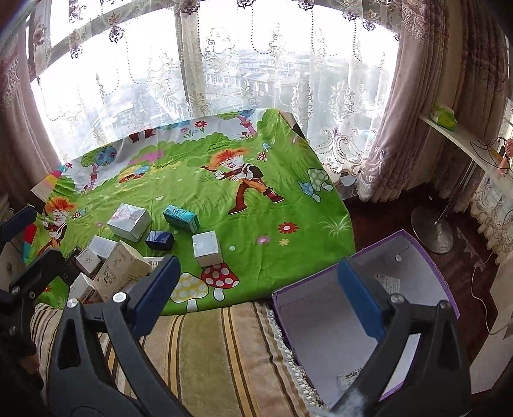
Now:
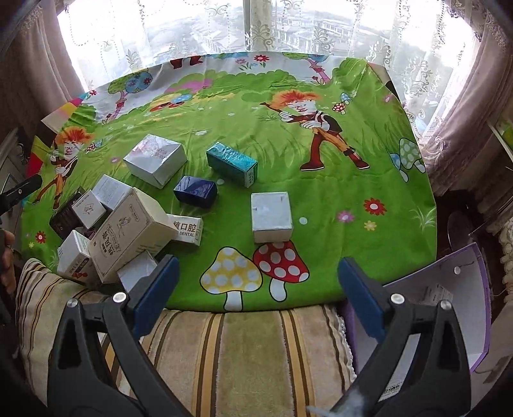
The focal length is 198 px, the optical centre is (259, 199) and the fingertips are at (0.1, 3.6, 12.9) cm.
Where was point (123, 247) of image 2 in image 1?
[118, 277]
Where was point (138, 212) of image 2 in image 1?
[125, 254]
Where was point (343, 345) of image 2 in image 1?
[269, 324]
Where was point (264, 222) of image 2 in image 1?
[201, 251]
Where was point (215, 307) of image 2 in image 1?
[181, 310]
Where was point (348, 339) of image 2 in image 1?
[278, 322]
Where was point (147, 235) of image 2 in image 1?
[132, 268]
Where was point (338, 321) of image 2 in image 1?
[266, 310]
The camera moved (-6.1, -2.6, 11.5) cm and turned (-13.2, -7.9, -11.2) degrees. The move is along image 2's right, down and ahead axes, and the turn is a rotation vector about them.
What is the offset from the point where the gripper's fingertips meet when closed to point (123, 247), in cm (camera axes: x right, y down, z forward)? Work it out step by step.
Same point in image 1: (118, 277)
Lens distortion: too large to triangulate
Depth by eye: about 15.2 cm
Right of the camera: about -13.0 cm
Down from the camera: about 4.6 cm
From the fingertips = (right, down, depth) - fingertips = (-13.0, 4.6, 15.2) - (0.1, 3.6, 12.9) = (-13.1, 1.0, 2.3) cm
Is that point where the fingertips would close? no
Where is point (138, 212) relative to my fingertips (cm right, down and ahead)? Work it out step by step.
Same point in image 1: (125, 254)
Lens distortion: too large to triangulate
Depth by eye: about 16.2 cm
Right of the camera: about -11.5 cm
Down from the camera: about 1.2 cm
From the fingertips = (right, down, depth) - fingertips = (-11.5, 1.2, 16.2) - (0.1, 3.6, 12.9) = (-11.6, -2.4, 3.3) cm
Is that point where the fingertips would close? no
